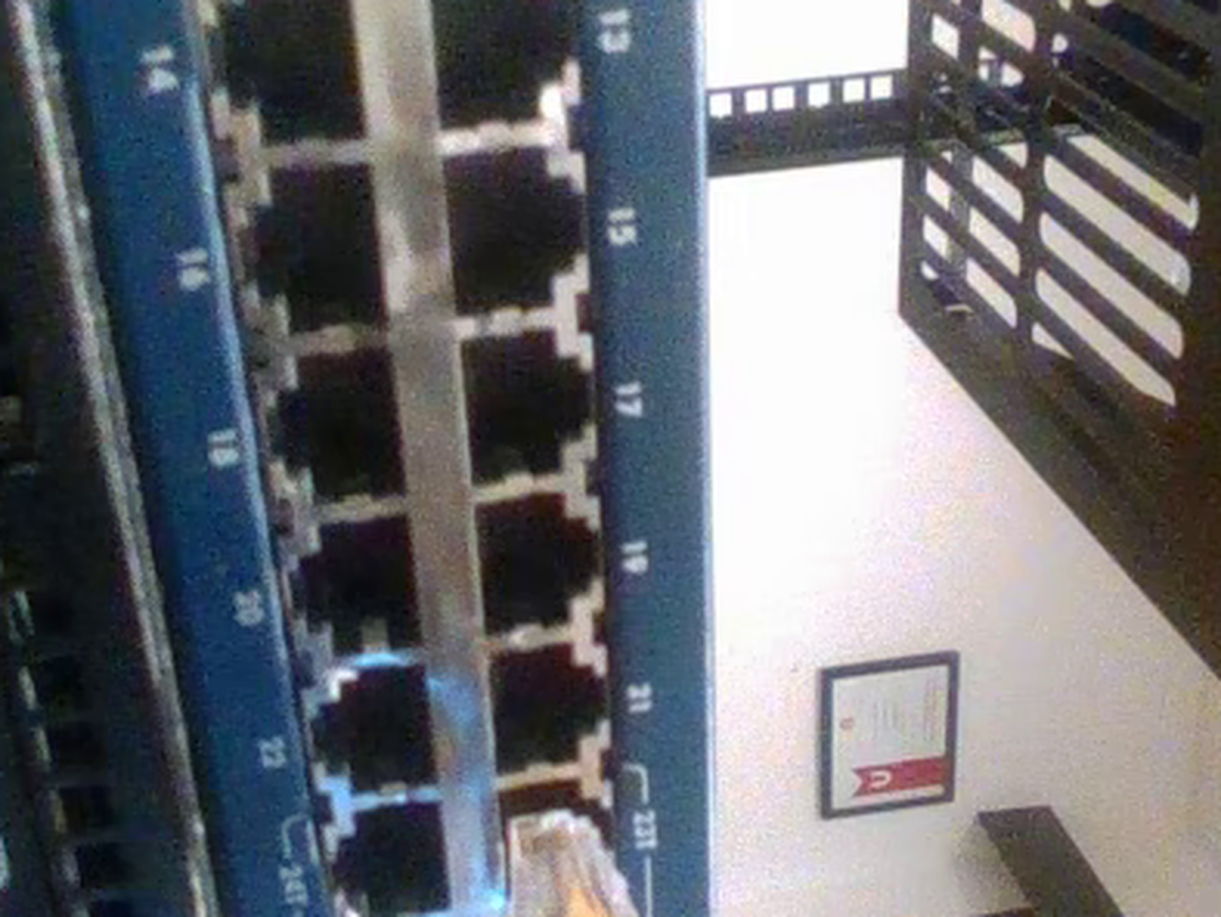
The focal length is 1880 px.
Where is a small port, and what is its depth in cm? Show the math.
Pixel: (519, 215)
Endpoints: (509, 153), (523, 304)
Apparent size = sqrt((523 - 509)^2 + (304 - 153)^2) = 152 px
Physical size: about 1.1 cm
Depth = focal length * physical size / apparent size = 1880 * 1.1 / 152 = 13.6 cm
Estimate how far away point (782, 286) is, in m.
2.774
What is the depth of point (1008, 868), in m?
3.270
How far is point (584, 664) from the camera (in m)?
0.163
